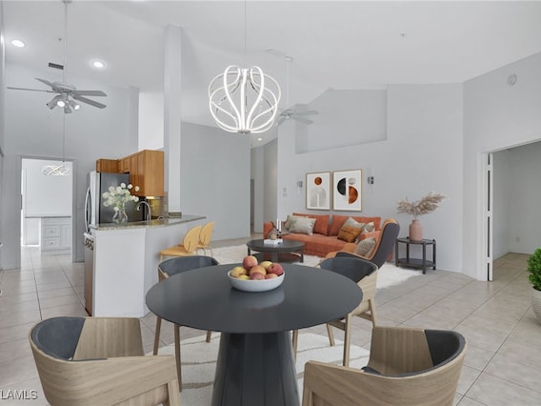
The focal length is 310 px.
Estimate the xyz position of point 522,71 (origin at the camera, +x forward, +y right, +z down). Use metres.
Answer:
(4.19, 3.47, -1.80)

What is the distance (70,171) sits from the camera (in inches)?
322

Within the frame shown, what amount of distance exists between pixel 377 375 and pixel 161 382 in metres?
0.82

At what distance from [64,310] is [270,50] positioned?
15.5 feet

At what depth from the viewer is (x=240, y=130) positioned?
9.38ft

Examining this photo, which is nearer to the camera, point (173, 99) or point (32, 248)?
point (173, 99)

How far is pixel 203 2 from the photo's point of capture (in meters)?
4.03

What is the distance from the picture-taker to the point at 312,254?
6.34m

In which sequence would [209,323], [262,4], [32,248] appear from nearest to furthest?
[209,323], [262,4], [32,248]

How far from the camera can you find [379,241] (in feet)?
12.1

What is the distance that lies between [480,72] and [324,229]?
3956 millimetres

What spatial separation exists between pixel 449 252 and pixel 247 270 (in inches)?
192

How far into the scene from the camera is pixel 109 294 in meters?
3.12

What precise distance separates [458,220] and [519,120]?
176cm

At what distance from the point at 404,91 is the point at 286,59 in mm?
2327

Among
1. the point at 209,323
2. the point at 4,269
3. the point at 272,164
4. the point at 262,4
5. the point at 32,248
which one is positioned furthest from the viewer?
the point at 272,164

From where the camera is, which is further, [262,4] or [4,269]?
[4,269]

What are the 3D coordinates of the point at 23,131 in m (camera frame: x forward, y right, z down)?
(6.06, -4.76, -1.37)

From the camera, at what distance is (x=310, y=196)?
7681 mm

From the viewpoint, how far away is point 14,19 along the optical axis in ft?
15.7

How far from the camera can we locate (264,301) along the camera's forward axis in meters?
1.45

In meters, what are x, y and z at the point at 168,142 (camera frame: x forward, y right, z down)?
(4.78, -1.57, -0.93)

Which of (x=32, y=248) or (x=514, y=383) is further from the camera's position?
(x=32, y=248)
